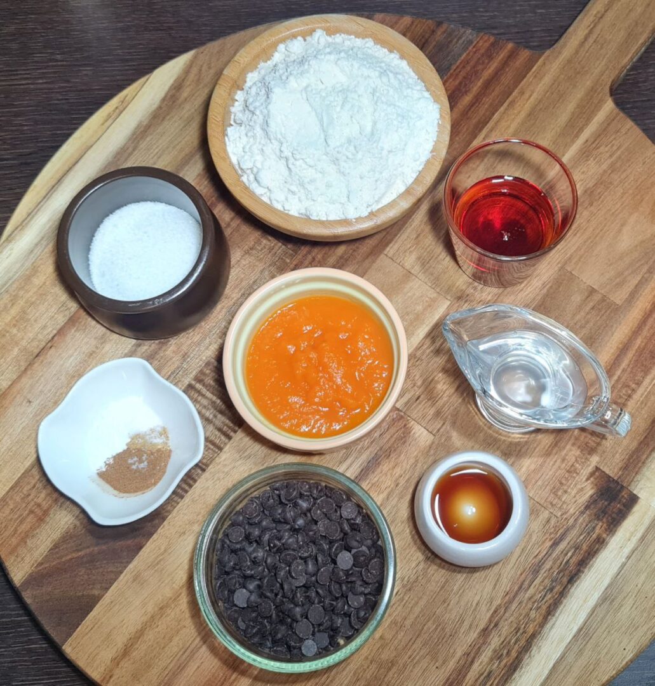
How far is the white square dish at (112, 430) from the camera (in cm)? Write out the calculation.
Edges: (171, 383), (68, 498)
Actual size ≈ 8.1 cm
Size in pixels = √((171 - 68)² + (498 - 383)²) = 154 px
Focal length ≈ 780 px
Distance from the camera = focal length × actual size / size in pixels = 780 × 8.1 / 154 = 41.0 cm
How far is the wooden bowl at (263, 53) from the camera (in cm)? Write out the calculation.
Edges: (206, 128), (450, 128)
Actual size ≈ 13.2 cm
Size in pixels = 450 - 206 = 244 px
Distance from the camera = focal length × actual size / size in pixels = 780 × 13.2 / 244 = 42.2 cm
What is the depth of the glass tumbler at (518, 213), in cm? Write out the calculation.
Edges: (508, 137), (508, 286)
Actual size ≈ 8.0 cm
Size in pixels = 286 - 137 = 149 px
Distance from the camera = focal length × actual size / size in pixels = 780 × 8.0 / 149 = 41.9 cm
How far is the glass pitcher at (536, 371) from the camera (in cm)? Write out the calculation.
Edges: (443, 321), (628, 432)
Actual size ≈ 11.3 cm
Size in pixels = √((628 - 443)² + (432 - 321)²) = 216 px
Distance from the camera = focal length × actual size / size in pixels = 780 × 11.3 / 216 = 40.8 cm
